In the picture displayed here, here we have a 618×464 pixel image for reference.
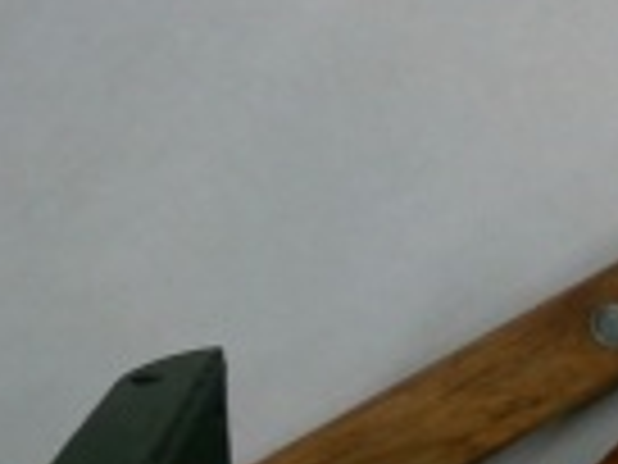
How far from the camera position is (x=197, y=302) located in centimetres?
14.7

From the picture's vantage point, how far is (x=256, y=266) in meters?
0.148

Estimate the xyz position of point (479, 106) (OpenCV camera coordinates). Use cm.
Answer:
(2.6, -1.8, 15.0)

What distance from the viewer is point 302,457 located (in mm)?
135

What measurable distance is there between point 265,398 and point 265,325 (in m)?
0.011

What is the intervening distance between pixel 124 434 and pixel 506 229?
0.259 ft

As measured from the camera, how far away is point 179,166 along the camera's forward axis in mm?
152

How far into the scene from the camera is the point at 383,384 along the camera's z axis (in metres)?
0.142

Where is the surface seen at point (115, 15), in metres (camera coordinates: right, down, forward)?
(-0.029, -0.032, 0.157)

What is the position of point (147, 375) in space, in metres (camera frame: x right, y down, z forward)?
(-0.015, 0.014, 0.095)

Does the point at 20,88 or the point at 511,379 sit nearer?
the point at 511,379

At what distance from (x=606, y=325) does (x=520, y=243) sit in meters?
0.019

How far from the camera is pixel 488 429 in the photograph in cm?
13.3

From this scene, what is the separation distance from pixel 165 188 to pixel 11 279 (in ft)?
0.086

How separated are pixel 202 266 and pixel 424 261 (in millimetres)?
33

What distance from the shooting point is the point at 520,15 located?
152mm

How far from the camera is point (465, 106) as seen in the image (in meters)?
0.150

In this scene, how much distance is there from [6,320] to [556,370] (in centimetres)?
8.0

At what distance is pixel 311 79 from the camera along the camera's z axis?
153 mm
